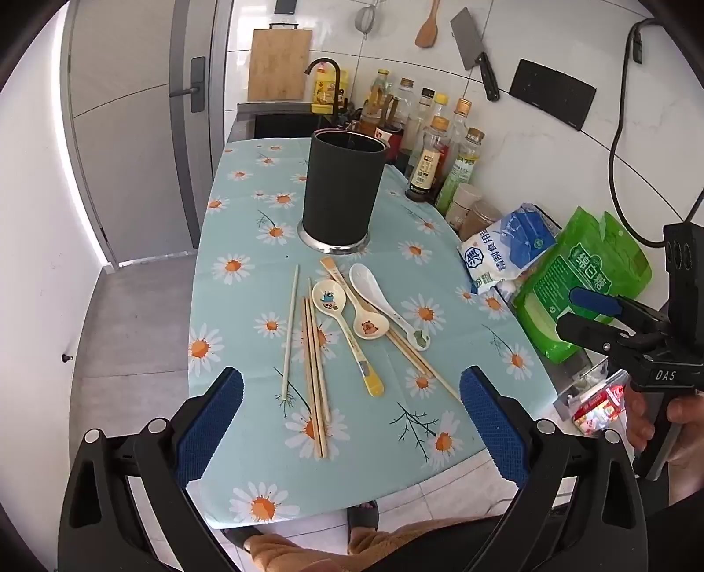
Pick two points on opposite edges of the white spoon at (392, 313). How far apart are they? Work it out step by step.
True span: about 13.9 cm
Edges: (351, 267), (424, 349)
Span in pixels = sqrt((424 - 351)^2 + (349 - 267)^2) = 110 px
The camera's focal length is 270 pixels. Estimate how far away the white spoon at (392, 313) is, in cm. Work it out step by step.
Depth = focal length * true span / span in pixels = 270 * 13.9 / 110 = 34.1 cm
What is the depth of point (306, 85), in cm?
94.2
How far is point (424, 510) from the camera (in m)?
0.841
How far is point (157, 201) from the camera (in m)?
1.135
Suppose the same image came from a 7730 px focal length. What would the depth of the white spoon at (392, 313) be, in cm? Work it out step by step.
Depth = focal length * true span / span in pixels = 7730 * 13.9 / 110 = 976.8 cm
